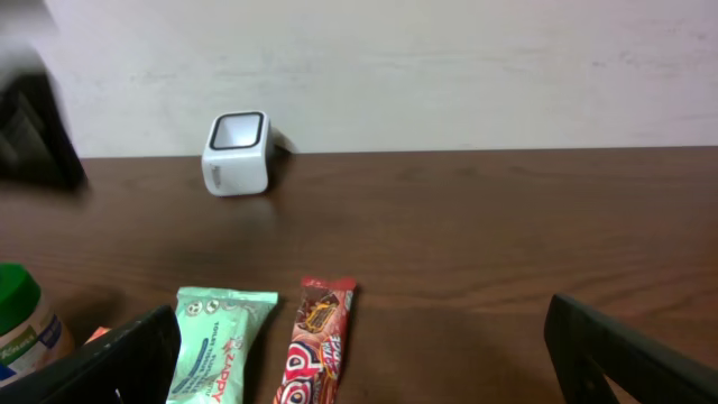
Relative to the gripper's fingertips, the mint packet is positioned 10.2 cm to the left, 13.3 cm down and 12.4 cm forward.
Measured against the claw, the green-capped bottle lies left.
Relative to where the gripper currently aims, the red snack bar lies 2.9 cm to the left and 13.5 cm down.
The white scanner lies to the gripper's left.
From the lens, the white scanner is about 47.9 cm away.
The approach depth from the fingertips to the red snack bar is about 12.6 cm.
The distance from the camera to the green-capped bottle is 24.8 cm.
